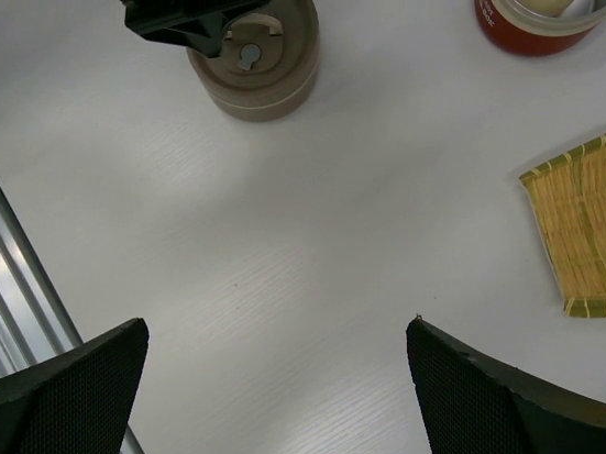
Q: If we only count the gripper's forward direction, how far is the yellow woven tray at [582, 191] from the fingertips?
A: Approximately 20.6 centimetres.
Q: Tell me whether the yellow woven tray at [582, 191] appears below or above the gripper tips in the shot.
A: The yellow woven tray at [582, 191] appears above the gripper tips in the shot.
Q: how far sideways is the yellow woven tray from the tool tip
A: About 26.2 centimetres to the right, I think.
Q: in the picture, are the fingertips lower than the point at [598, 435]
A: No.
